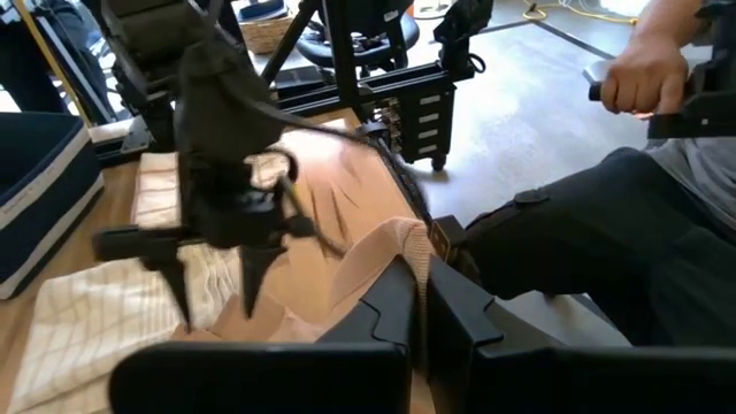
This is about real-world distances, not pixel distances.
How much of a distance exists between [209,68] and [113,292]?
365 mm

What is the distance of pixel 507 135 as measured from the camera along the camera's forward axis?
1.909m

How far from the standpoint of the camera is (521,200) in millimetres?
716

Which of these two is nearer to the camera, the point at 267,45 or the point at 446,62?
the point at 446,62

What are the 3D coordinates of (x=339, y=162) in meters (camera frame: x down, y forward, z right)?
(-0.084, 0.654, -0.055)

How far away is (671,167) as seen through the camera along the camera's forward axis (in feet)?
1.995

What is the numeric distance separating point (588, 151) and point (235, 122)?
1890mm

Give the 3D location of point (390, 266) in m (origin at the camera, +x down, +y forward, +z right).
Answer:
(0.014, 0.097, 0.005)

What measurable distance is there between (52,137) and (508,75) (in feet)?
7.938

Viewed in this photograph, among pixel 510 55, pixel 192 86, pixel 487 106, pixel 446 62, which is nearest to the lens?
pixel 192 86

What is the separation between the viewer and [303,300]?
1.495ft

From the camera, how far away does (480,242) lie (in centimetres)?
72.9

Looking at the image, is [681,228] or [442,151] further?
[442,151]

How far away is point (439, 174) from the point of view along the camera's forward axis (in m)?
1.722

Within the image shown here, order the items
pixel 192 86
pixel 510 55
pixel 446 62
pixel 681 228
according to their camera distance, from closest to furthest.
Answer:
pixel 192 86
pixel 681 228
pixel 446 62
pixel 510 55

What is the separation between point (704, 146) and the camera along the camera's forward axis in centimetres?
56.5

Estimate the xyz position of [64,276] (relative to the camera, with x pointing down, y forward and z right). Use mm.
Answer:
(84, 472, -393)

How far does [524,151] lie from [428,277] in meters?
1.883

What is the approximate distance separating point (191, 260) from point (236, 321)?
0.129 metres

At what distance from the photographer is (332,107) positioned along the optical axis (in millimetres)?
782

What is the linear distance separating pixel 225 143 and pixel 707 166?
67.9 centimetres

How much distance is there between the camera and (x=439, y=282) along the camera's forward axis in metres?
0.085
